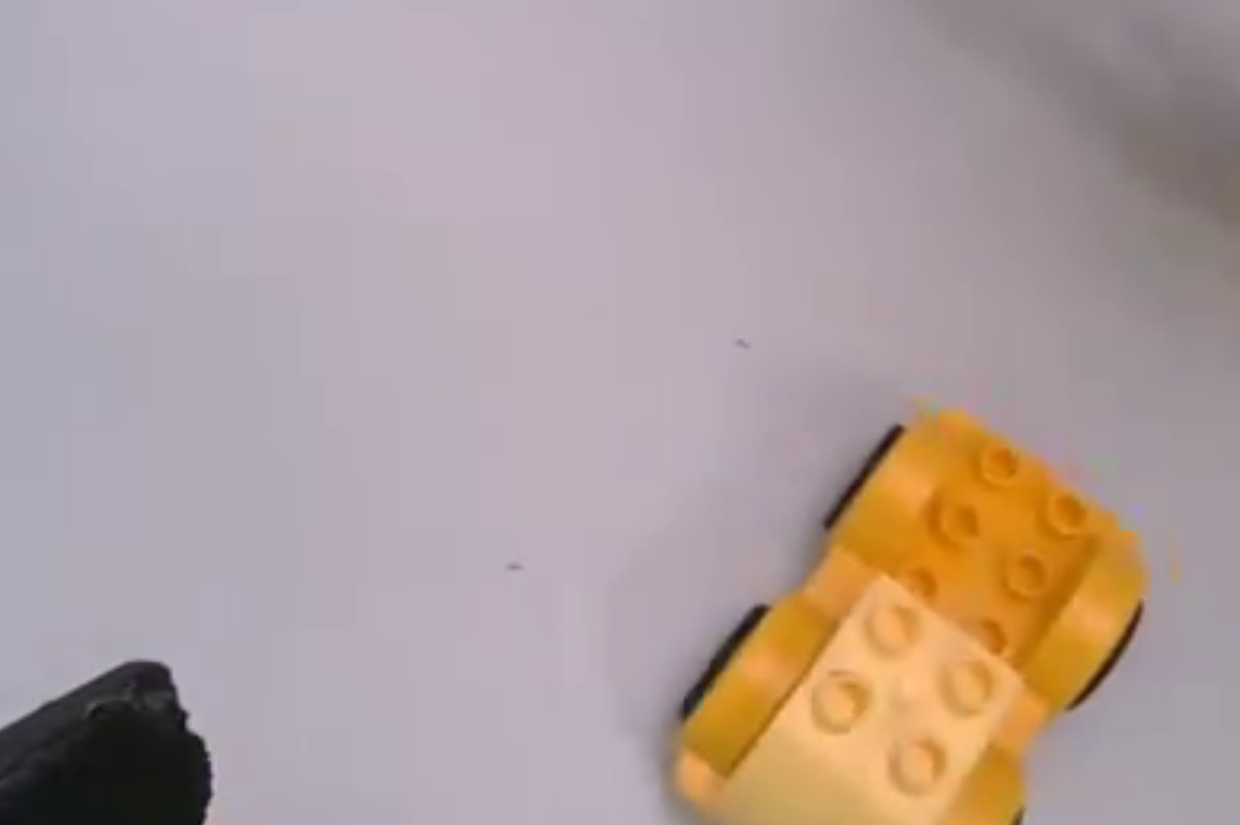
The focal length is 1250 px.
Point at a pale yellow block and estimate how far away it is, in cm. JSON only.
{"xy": [835, 801], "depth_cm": 20.6}
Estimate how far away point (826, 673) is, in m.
0.212
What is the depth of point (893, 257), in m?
0.304
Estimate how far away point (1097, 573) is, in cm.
23.8
